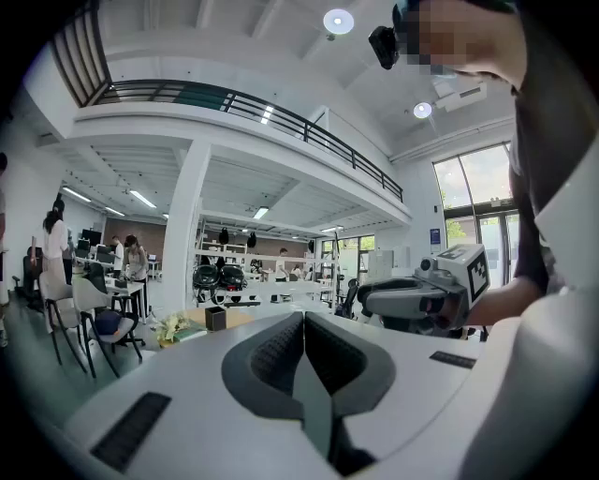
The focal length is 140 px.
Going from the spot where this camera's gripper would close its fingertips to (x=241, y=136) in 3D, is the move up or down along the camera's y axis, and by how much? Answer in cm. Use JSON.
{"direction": "up", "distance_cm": 132.6}

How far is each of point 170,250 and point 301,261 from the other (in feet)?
4.98

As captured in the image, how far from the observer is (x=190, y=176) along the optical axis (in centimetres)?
114.5

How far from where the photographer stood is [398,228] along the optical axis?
4123mm

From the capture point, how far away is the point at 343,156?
2.63 metres

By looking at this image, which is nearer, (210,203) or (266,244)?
(210,203)

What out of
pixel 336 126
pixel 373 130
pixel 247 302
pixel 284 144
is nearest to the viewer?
pixel 284 144

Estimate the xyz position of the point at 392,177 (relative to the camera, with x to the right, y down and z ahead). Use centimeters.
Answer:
(313.5, -214.3, 409.3)

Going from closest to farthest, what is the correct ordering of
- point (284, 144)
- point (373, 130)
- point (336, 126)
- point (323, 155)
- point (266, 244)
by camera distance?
point (284, 144)
point (323, 155)
point (336, 126)
point (373, 130)
point (266, 244)

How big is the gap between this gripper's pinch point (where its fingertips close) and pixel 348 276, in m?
6.27

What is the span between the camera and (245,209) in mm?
3863

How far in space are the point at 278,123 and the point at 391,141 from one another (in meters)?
4.03

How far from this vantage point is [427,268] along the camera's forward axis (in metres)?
0.18

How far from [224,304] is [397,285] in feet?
8.01

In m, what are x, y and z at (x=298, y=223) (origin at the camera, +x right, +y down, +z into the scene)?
(-0.093, -0.632, 5.251)

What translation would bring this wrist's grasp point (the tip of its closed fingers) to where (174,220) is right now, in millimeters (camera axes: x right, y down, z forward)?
(-1188, -238, 951)

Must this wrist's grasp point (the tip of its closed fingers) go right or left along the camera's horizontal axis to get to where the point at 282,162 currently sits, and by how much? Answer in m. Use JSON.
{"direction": "left", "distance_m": 0.246}

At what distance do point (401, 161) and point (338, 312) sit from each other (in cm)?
532.2

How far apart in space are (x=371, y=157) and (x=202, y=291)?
4.85 metres

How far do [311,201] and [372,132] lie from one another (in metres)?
3.00

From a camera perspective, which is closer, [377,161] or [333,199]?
[333,199]

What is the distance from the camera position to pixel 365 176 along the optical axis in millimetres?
2456

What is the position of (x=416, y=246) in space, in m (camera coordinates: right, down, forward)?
(3.485, 0.170, 3.577)

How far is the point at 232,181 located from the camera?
2.54 metres

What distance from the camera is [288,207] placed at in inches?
152.68

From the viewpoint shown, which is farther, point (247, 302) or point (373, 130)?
point (373, 130)

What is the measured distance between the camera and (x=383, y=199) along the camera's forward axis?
115.25 inches
